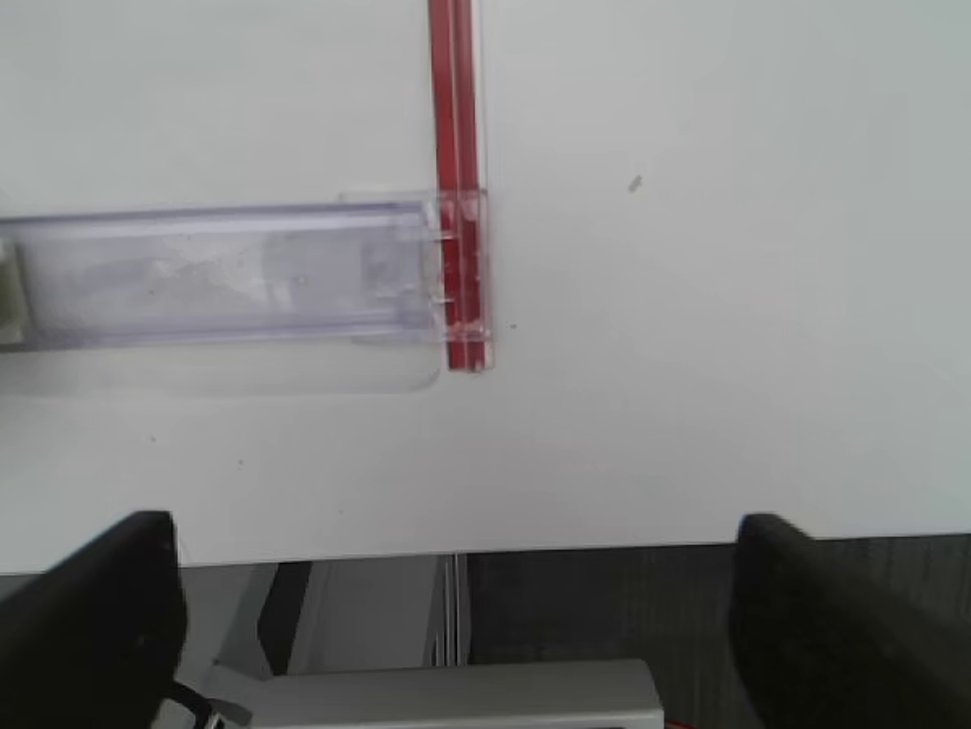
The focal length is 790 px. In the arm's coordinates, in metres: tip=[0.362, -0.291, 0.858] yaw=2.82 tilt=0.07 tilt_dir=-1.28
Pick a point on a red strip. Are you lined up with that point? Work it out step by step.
Red strip: pixel (462, 272)
Going straight down, the gripper lands at: (470, 368)
Offset right in the picture ≈ -0.002 m
Offset up in the picture ≈ 0.026 m
Picture right, in the arm's axes = (cos(yaw), sin(yaw)) = (cos(2.82), sin(2.82)) = (-0.949, 0.316)
Picture up, in the arm's axes = (-sin(yaw), cos(yaw)) = (-0.316, -0.949)
Move = offset right × picture right + offset up × picture up = -0.002 × (-0.949, 0.316) + 0.026 × (-0.316, -0.949) = (-0.006, -0.025) m
Target = tip + move = (0.362, -0.291) + (-0.006, -0.025) = (0.356, -0.316) m
Length of the move = √((-0.006)² + (-0.025)²) = 0.026 m
Lined up (within 0.02 m)? 0.026 ≥ 0.02, so no
